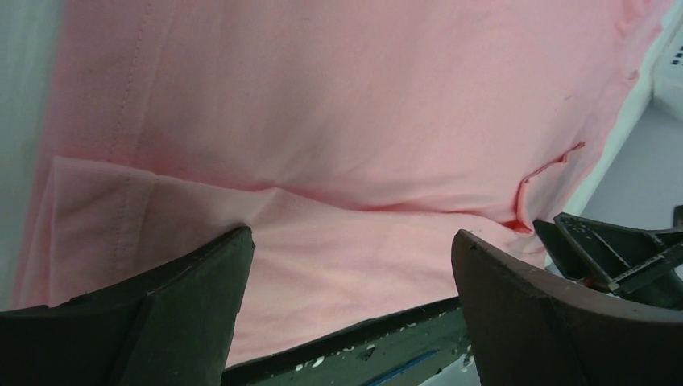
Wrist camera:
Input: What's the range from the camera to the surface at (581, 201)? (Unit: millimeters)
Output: 663
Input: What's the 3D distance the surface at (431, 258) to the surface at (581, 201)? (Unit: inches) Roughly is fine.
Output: 21
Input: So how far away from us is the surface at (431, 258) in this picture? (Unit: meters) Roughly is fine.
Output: 0.28
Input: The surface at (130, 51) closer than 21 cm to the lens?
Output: yes
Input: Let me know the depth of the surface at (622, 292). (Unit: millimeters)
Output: 357
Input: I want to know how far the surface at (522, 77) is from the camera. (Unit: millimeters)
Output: 254
